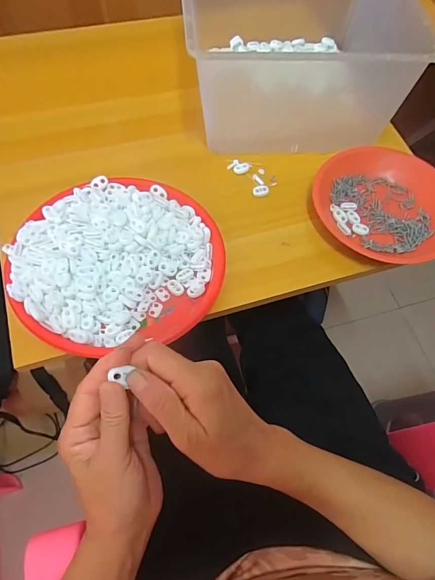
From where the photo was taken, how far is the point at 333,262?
47.6 cm

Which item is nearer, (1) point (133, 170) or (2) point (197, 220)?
(2) point (197, 220)

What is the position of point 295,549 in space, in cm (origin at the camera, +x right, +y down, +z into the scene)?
(6.7, 22.3, 28.7)

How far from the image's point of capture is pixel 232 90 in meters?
0.601

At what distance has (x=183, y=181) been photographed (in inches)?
21.17

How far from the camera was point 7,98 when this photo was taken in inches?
23.89

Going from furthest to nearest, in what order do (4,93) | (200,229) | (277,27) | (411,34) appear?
(277,27)
(4,93)
(411,34)
(200,229)

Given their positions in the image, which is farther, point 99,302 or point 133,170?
point 133,170

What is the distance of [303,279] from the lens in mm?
469

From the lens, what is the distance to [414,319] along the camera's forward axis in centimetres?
100.8

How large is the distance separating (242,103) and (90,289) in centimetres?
37.5

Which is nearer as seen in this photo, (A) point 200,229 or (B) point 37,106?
(A) point 200,229

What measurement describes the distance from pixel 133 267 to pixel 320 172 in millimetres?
274

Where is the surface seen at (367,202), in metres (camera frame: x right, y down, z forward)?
(0.206, -0.115, 0.517)

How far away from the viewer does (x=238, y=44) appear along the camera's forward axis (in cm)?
66.3

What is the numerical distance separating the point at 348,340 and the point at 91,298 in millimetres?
705

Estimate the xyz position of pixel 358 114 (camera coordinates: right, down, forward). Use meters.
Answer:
(0.202, -0.243, 0.556)

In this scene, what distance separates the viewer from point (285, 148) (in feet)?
1.852

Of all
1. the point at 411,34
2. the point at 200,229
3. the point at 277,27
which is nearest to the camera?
the point at 200,229

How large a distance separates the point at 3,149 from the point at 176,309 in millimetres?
341

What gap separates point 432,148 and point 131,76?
71.4cm

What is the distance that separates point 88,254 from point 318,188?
0.299m

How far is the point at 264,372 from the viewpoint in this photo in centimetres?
52.1
